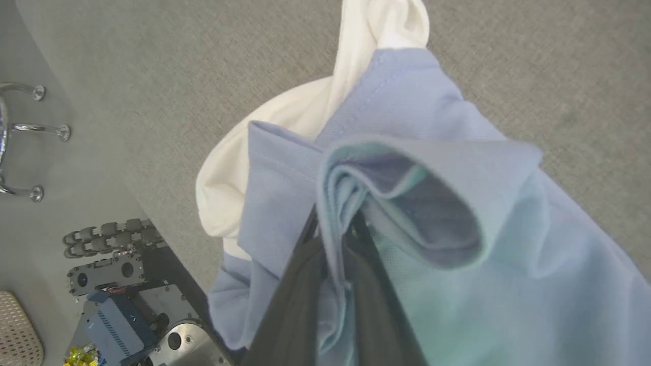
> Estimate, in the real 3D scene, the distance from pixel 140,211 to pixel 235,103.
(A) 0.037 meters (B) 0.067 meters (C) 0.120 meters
C
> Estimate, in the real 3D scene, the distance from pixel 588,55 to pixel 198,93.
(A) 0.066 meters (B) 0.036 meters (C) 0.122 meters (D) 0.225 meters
D
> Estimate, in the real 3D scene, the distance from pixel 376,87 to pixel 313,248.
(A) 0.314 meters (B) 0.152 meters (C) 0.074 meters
C
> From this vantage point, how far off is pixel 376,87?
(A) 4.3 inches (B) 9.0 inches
A
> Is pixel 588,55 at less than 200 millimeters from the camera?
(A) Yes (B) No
A
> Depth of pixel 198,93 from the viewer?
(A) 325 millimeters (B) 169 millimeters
B
